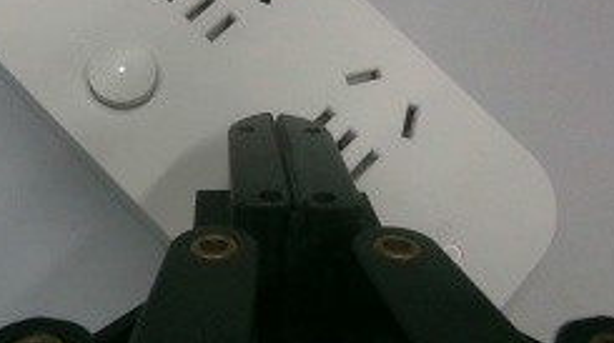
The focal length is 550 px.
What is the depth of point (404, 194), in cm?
11.2
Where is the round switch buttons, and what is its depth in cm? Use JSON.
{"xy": [121, 73], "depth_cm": 11.2}
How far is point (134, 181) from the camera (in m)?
0.109
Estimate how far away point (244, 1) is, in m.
0.119
